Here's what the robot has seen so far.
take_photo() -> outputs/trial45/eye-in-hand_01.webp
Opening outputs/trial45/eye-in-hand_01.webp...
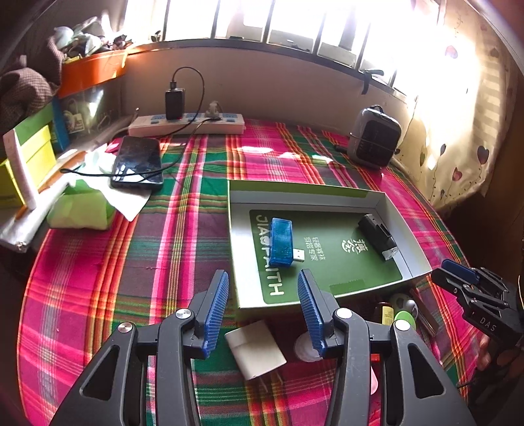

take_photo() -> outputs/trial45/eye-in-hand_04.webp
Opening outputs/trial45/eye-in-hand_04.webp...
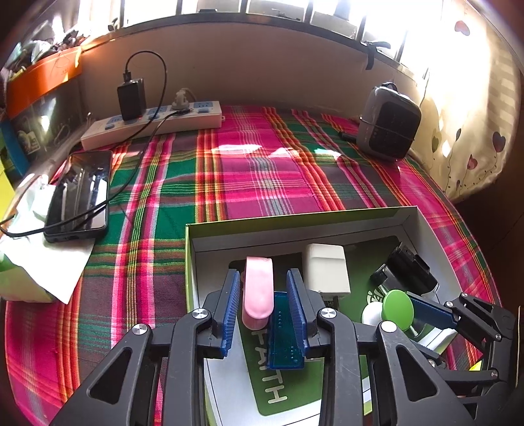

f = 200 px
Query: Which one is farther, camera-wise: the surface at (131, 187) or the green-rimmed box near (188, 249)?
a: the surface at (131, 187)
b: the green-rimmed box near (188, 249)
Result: a: the surface at (131, 187)
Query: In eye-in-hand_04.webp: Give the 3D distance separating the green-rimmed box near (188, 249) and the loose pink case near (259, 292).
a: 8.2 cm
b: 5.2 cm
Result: b: 5.2 cm
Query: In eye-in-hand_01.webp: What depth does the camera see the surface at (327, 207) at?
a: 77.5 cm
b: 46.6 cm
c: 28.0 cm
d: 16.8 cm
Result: c: 28.0 cm
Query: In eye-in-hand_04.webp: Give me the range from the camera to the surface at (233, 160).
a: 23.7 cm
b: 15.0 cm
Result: a: 23.7 cm
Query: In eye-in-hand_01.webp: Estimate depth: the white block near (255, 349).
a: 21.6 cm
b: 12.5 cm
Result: b: 12.5 cm
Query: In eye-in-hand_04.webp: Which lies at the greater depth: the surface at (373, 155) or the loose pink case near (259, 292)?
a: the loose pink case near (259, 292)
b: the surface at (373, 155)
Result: b: the surface at (373, 155)
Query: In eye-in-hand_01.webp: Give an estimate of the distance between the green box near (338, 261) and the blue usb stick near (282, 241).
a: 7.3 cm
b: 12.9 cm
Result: a: 7.3 cm
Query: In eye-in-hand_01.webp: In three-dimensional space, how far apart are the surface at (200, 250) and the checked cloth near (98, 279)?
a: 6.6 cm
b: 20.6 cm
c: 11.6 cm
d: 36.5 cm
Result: c: 11.6 cm
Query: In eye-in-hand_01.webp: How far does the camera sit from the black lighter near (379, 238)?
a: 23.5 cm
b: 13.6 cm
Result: a: 23.5 cm
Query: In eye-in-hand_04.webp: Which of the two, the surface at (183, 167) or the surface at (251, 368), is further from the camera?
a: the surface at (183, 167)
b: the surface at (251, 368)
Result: a: the surface at (183, 167)
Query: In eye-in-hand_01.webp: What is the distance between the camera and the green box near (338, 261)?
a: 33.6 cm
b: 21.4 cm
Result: b: 21.4 cm
